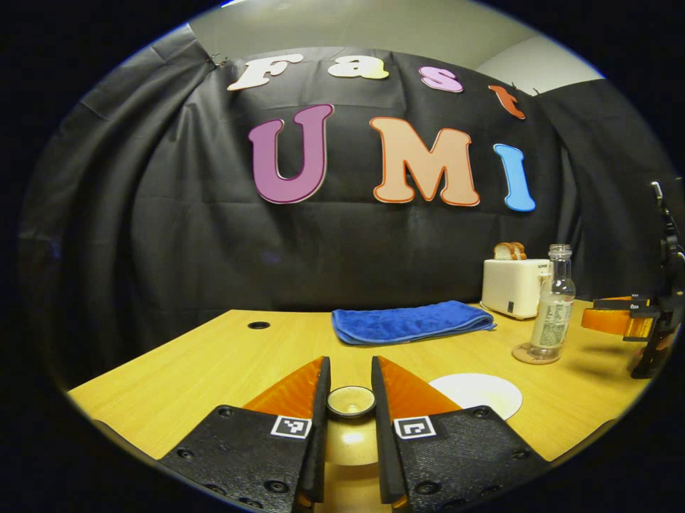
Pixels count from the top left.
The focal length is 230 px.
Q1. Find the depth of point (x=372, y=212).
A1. 0.643m

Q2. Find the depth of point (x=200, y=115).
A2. 0.546m

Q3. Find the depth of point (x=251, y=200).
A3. 0.632m

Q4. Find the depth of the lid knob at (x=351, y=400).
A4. 0.093m

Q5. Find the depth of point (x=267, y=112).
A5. 0.618m

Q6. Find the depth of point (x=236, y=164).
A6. 0.620m

